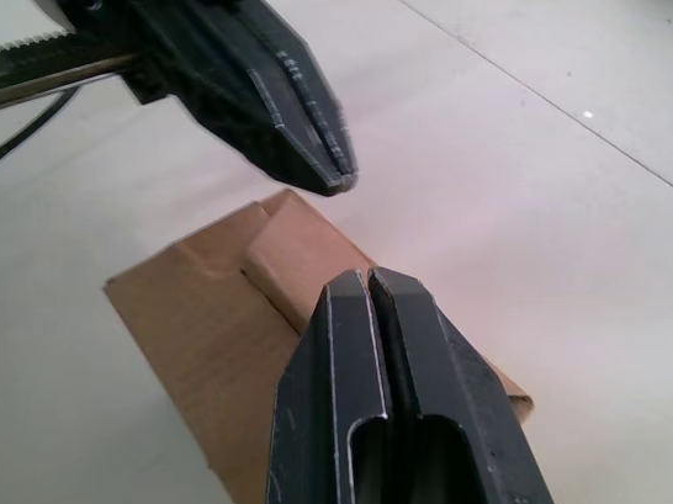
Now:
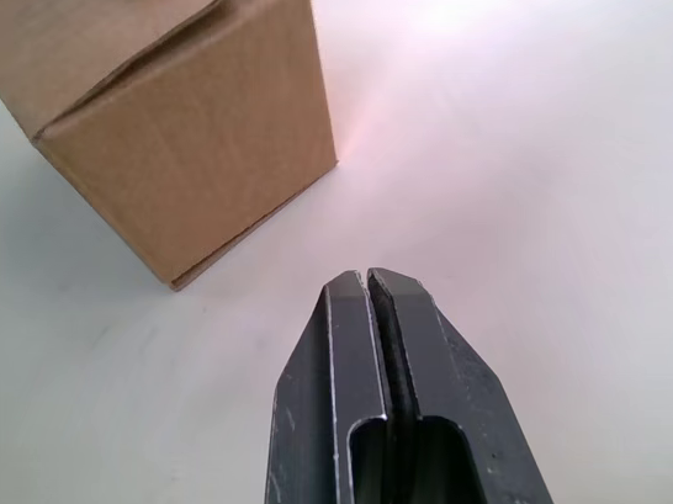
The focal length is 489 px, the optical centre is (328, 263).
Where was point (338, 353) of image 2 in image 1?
on the gripper
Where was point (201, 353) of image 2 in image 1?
out of view
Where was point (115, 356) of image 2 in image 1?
out of view
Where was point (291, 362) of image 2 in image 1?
on the gripper
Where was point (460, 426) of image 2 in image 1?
on the gripper
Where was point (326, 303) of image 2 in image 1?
on the gripper
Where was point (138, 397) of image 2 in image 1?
out of view
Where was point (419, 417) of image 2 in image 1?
on the gripper
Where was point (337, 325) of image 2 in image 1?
on the gripper
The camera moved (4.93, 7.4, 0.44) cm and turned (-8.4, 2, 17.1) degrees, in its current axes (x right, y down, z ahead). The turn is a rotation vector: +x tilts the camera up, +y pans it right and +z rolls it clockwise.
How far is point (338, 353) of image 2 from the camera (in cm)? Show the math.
Same point in image 1: it moves with the camera, so can't triangulate
Estimated depth ≈ 6.7 cm
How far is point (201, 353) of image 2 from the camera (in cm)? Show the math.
Same point in image 1: out of view, so can't triangulate
Estimated depth ≈ 14.3 cm
